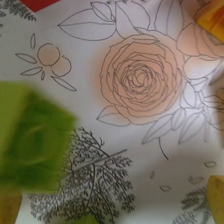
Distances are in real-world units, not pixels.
The distance separating the point at 115,140 and the point at 195,71 is roughly 1.9 inches.
The z-distance from the camera to the point at 62,112 is 3.8 inches.
Measured from the camera, the point at 195,71 is 3.6 inches away.
The point at 187,132 has a depth from the camera of 3.8 inches.
